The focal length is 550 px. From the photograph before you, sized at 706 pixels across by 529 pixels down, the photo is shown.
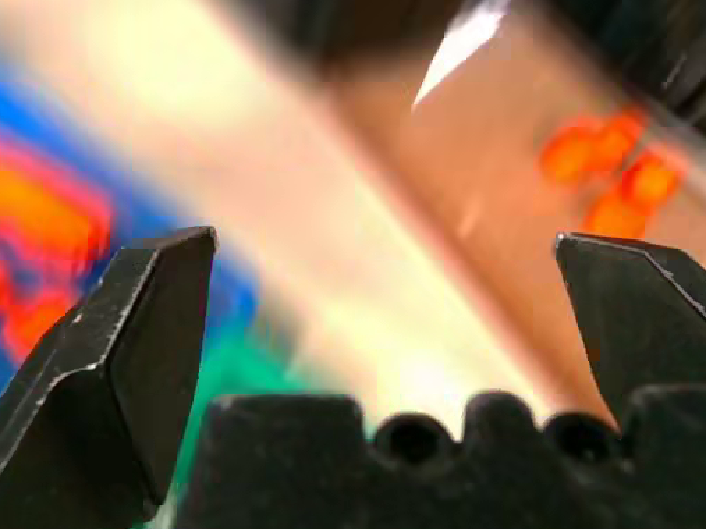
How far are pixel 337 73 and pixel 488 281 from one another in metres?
0.196

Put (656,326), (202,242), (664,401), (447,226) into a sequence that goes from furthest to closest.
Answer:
(447,226) > (202,242) > (656,326) > (664,401)

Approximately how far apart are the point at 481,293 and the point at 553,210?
0.344ft

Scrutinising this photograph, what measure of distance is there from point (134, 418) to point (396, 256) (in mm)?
306

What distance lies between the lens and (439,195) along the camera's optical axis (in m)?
0.390

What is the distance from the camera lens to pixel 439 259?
36.9 centimetres

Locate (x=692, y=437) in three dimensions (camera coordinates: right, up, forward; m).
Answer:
(0.030, -0.015, 0.049)

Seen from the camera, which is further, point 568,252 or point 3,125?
point 3,125

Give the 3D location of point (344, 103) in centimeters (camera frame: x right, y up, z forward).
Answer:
(-0.6, 12.1, 40.8)

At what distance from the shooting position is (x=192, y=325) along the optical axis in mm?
88

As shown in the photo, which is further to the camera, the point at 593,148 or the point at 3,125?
the point at 593,148

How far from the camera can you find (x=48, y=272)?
0.869 feet

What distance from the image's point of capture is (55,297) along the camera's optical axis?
0.857ft

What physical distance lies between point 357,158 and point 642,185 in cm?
23.7

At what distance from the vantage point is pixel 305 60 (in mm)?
401

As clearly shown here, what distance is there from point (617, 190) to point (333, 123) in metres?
0.236

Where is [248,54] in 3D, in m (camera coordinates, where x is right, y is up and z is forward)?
(-0.079, 0.159, 0.407)

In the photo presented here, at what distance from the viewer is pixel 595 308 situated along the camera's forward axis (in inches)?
3.63

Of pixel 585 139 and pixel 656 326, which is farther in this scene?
pixel 585 139

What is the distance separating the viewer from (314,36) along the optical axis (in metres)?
0.383

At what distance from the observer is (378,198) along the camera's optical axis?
382 millimetres

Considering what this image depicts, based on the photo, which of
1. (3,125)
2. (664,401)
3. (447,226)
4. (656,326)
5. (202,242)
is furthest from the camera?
(447,226)

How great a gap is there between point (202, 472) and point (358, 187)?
34.2 cm
